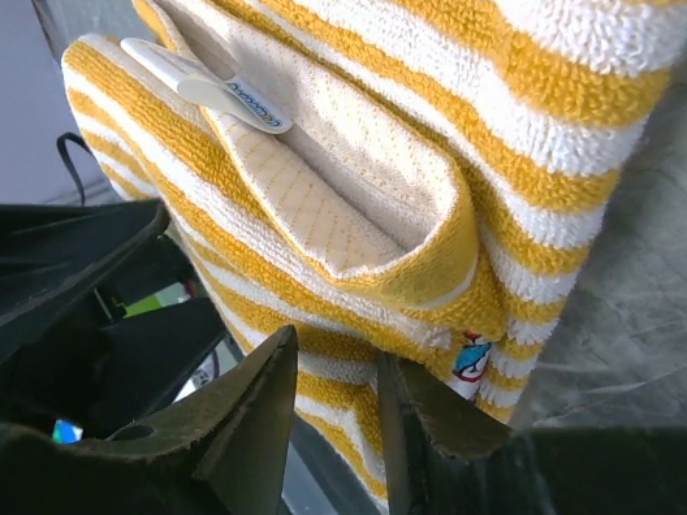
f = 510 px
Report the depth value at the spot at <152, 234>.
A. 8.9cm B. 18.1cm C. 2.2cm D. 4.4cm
B. 18.1cm
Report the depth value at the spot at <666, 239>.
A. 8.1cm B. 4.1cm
A. 8.1cm
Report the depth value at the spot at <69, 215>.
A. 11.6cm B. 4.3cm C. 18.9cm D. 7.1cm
C. 18.9cm
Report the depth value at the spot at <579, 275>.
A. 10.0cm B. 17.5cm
A. 10.0cm
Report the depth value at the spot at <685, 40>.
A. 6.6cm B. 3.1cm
A. 6.6cm
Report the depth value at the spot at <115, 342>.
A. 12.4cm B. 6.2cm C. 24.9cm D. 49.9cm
C. 24.9cm
